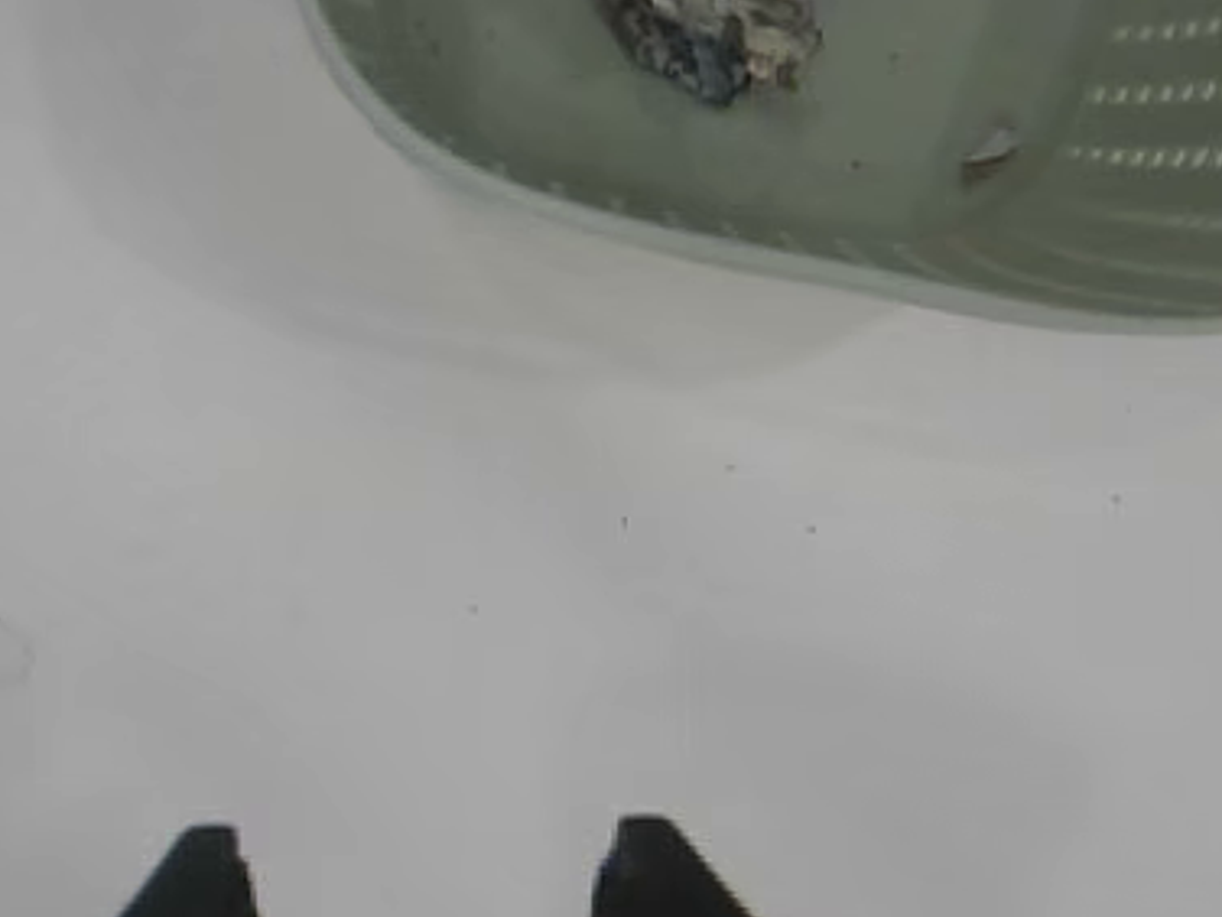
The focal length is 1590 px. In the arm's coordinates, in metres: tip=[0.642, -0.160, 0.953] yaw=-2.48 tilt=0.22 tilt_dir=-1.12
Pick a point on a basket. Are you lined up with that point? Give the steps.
Basket: at (1210, 8)
Spot straight below the gripper: (356, 486)
Error right in the image ≈ 0.133 m
Error up in the image ≈ 0.078 m
Image right, in the arm's axes = (cos(yaw), sin(yaw)) = (cos(-2.48), sin(-2.48)) = (-0.789, -0.614)
Image up, in the arm's axes = (-sin(yaw), cos(yaw)) = (0.614, -0.789)
Move = error right × image right + error up × image up = 0.133 × (-0.789, -0.614) + 0.078 × (0.614, -0.789) = (-0.057, -0.143) m
New position = tip + move = (0.642, -0.160) + (-0.057, -0.143) = (0.585, -0.303) m
Distance to move = √((-0.057)² + (-0.143)²) = 0.154 m
Lined up (within 0.02 m)? 0.154 ≥ 0.02, so no
